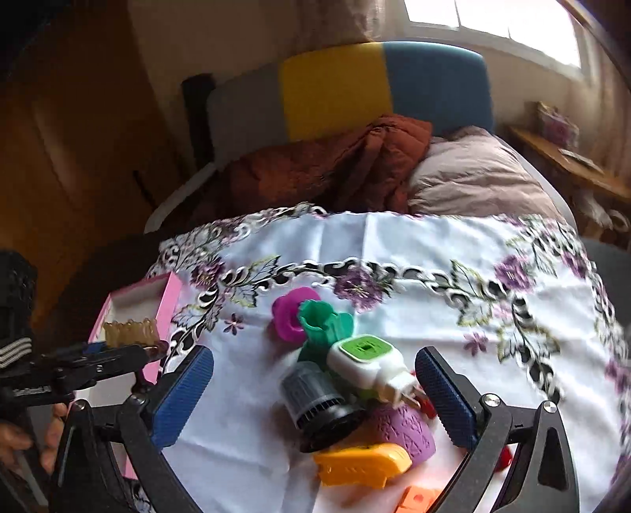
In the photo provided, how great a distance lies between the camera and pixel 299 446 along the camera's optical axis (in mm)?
170

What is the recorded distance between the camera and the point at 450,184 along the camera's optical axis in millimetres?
421

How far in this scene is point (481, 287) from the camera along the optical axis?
0.781 ft

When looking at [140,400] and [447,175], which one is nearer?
[140,400]

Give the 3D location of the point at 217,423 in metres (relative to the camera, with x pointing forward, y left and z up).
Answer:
(0.192, 0.095, -0.144)

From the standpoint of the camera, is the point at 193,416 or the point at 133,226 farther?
the point at 133,226

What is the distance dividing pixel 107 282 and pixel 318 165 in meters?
0.63

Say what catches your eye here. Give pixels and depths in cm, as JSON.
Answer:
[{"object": "magenta cup", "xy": [290, 316], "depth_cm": 23.2}, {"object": "pink box", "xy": [138, 300], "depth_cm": 34.9}, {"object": "massager", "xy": [130, 334], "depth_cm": 14.6}, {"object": "yellow clip", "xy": [363, 464], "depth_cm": 12.3}, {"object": "grey cylinder", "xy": [316, 403], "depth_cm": 15.7}, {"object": "white embroidered tablecloth", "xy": [434, 257], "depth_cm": 28.6}]

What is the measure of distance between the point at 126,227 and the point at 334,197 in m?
1.09

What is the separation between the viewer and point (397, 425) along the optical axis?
14.9 cm

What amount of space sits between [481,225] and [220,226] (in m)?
0.44

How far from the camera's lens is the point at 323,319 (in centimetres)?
20.5

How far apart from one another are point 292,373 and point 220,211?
0.69 metres

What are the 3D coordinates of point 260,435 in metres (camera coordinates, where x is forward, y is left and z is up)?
(0.181, 0.048, -0.144)

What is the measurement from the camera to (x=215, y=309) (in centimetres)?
30.1

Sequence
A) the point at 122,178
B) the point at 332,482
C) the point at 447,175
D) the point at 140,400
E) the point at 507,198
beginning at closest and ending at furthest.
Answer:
the point at 140,400 → the point at 332,482 → the point at 507,198 → the point at 447,175 → the point at 122,178

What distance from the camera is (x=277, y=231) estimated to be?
0.39 m

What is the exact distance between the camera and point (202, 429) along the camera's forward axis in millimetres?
188
